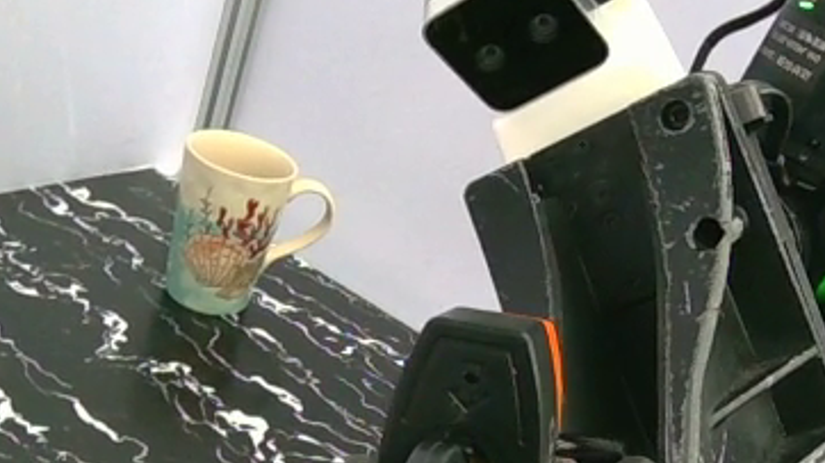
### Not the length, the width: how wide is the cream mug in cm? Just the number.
13

